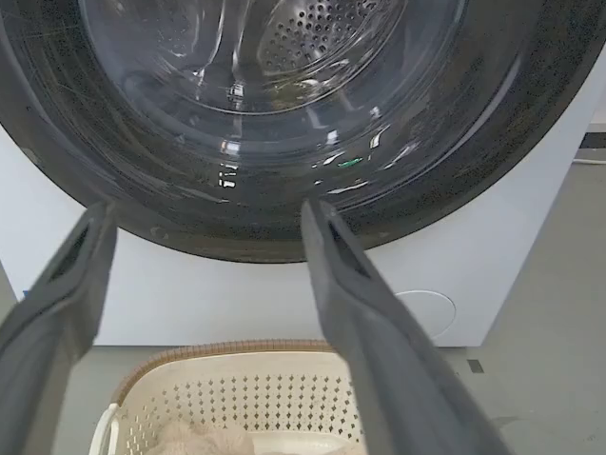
What's the camera depth reading for the surface at (483, 162)? Say it as you would aloud.
Seventeen inches.
What's the camera depth reading for the surface at (231, 276)? Say it as you would aloud.
Twenty-one inches.
What's the camera depth reading for the surface at (384, 9)? Say it as you would aloud.
Sixteen inches.
What's the camera depth reading for the surface at (118, 419)? Say it as you would aloud.
Seventeen inches.
What's the camera depth reading for the surface at (497, 268)? Say it as you would aloud.
Twenty-three inches.
What's the camera depth reading for the surface at (499, 155)? Say it as you would aloud.
Sixteen inches.
